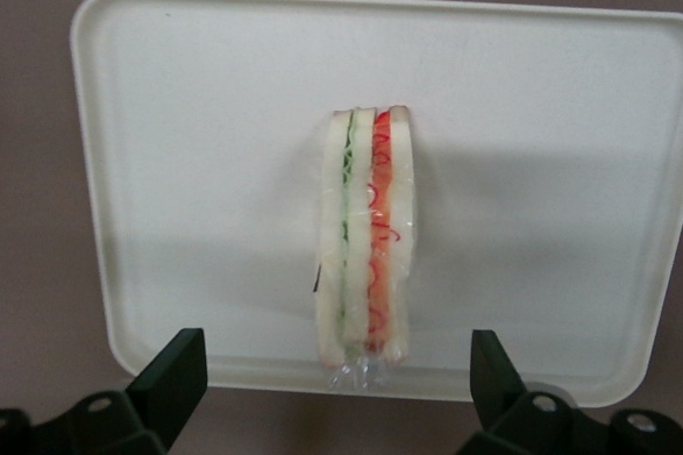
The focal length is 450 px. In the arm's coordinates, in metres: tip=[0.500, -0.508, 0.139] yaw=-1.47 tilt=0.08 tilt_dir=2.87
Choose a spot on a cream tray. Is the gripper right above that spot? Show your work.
Cream tray: pixel (198, 139)
Going straight down, the gripper lands at: (351, 278)
Error right in the image ≈ -0.102 m
Error up in the image ≈ 0.055 m
Image right, in the arm's axes = (cos(yaw), sin(yaw)) = (cos(-1.47), sin(-1.47)) = (0.101, -0.995)
Image up, in the arm's axes = (-sin(yaw), cos(yaw)) = (0.995, 0.101)
Move = error right · image right + error up · image up = -0.102 · (0.101, -0.995) + 0.055 · (0.995, 0.101) = (0.044, 0.107) m
New position = tip + move = (0.500, -0.508) + (0.044, 0.107) = (0.544, -0.401) m
Distance to move = √(0.044² + 0.107²) = 0.116 m
Lined up (within 0.02 m)? 0.116 ≥ 0.02, so no
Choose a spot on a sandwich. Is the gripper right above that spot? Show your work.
Sandwich: pixel (367, 236)
Going straight down, the gripper lands at: (351, 278)
Error right in the image ≈ 0.008 m
Error up in the image ≈ 0.016 m
Image right, in the arm's axes = (cos(yaw), sin(yaw)) = (cos(-1.47), sin(-1.47)) = (0.101, -0.995)
Image up, in the arm's axes = (-sin(yaw), cos(yaw)) = (0.995, 0.101)
Move = error right · image right + error up · image up = 0.008 · (0.101, -0.995) + 0.016 · (0.995, 0.101) = (0.017, -0.006) m
New position = tip + move = (0.500, -0.508) + (0.017, -0.006) = (0.517, -0.514) m
Distance to move = √(0.017² + (-0.006)²) = 0.018 m
Lined up (within 0.02 m)? 0.018 < 0.02, so yes
